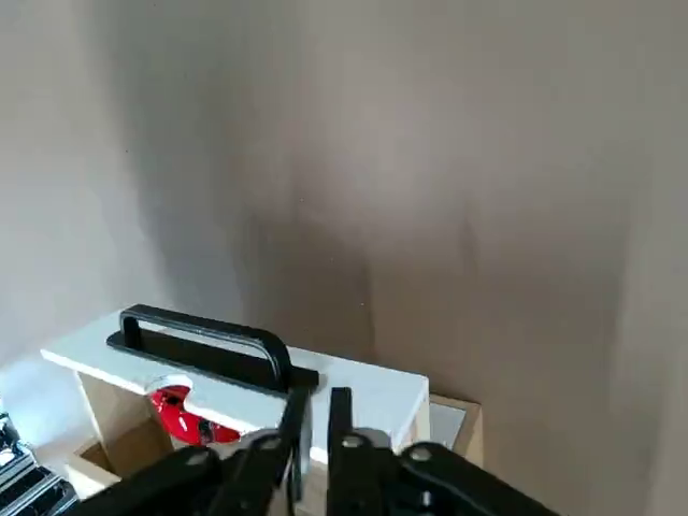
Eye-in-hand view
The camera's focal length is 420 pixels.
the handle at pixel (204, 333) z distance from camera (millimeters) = 296
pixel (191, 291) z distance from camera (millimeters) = 543
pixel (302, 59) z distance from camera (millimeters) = 346
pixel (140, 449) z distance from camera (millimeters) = 438
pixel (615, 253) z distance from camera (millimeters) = 288
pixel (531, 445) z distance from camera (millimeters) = 381
